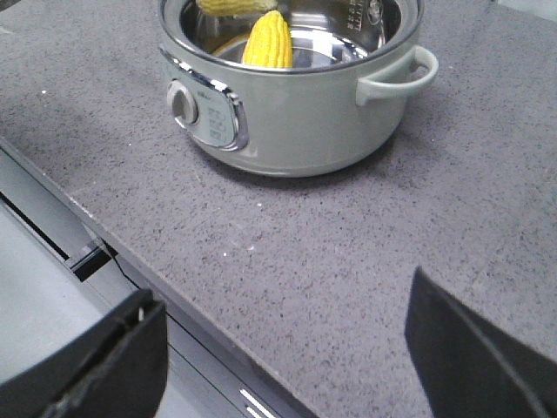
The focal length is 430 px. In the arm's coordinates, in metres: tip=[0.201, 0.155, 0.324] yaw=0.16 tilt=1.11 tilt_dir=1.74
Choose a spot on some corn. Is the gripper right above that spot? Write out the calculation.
Corn: at (270, 43)
Spot straight below the gripper: below the picture
Gap right in the picture ~ -0.011 m
Gap up in the picture ~ 0.341 m
Picture right, in the arm's axes = (cos(yaw), sin(yaw)) = (cos(0.16), sin(0.16)) = (0.987, 0.159)
Picture up, in the arm's axes = (-sin(yaw), cos(yaw)) = (-0.159, 0.987)
Move = gap right * picture right + gap up * picture up = -0.011 * (0.987, 0.159) + 0.341 * (-0.159, 0.987) = (-0.065, 0.335) m
Target = tip + move = (0.201, 0.155) + (-0.065, 0.335) = (0.136, 0.490) m
Length of the move = sqrt((-0.065)**2 + 0.335**2) = 0.341 m
Lined up (within 0.02 m)? 0.341 >= 0.02, so no
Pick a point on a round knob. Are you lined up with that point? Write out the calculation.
Round knob: at (180, 100)
Spot straight below the gripper: below the picture
Gap right in the picture ~ -0.088 m
Gap up in the picture ~ 0.257 m
Picture right, in the arm's axes = (cos(yaw), sin(yaw)) = (cos(0.16), sin(0.16)) = (0.987, 0.159)
Picture up, in the arm's axes = (-sin(yaw), cos(yaw)) = (-0.159, 0.987)
Move = gap right * picture right + gap up * picture up = -0.088 * (0.987, 0.159) + 0.257 * (-0.159, 0.987) = (-0.128, 0.240) m
Target = tip + move = (0.201, 0.155) + (-0.128, 0.240) = (0.073, 0.395) m
Length of the move = sqrt((-0.128)**2 + 0.240**2) = 0.272 m
Lined up (within 0.02 m)? 0.272 >= 0.02, so no
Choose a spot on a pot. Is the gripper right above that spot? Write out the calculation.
Pot: at (310, 117)
Spot straight below the gripper: below the picture
Gap right in the picture ~ 0.022 m
Gap up in the picture ~ 0.228 m
Picture right, in the arm's axes = (cos(yaw), sin(yaw)) = (cos(0.16), sin(0.16)) = (0.987, 0.159)
Picture up, in the arm's axes = (-sin(yaw), cos(yaw)) = (-0.159, 0.987)
Move = gap right * picture right + gap up * picture up = 0.022 * (0.987, 0.159) + 0.228 * (-0.159, 0.987) = (-0.015, 0.229) m
Target = tip + move = (0.201, 0.155) + (-0.015, 0.229) = (0.186, 0.384) m
Length of the move = sqrt((-0.015)**2 + 0.229**2) = 0.229 m
Lined up (within 0.02 m)? 0.229 >= 0.02, so no
